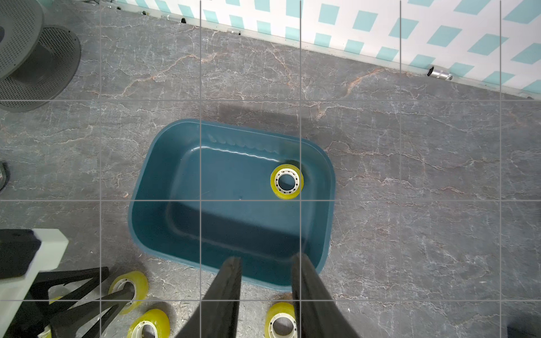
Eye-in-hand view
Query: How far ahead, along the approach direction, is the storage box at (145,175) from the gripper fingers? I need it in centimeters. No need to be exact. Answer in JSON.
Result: {"value_cm": 16}
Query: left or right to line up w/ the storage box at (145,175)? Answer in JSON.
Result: {"value": "left"}
